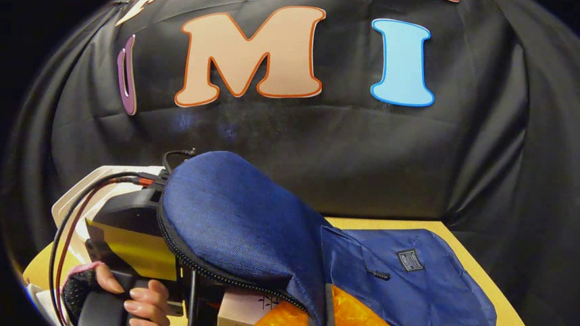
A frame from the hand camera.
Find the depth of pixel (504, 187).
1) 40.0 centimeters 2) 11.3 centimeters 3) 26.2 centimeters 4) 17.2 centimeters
1) 40.0 centimeters

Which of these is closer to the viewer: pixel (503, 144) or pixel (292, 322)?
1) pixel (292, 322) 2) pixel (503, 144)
1) pixel (292, 322)

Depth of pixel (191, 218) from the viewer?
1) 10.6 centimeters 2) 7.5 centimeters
1) 10.6 centimeters

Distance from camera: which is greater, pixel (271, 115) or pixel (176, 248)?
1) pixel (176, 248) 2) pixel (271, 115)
2) pixel (271, 115)

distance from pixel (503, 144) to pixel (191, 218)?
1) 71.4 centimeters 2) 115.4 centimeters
1) 71.4 centimeters

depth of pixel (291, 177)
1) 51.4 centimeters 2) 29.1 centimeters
1) 51.4 centimeters

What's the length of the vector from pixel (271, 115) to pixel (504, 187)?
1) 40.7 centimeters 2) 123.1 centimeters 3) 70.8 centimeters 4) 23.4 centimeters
3) 70.8 centimeters

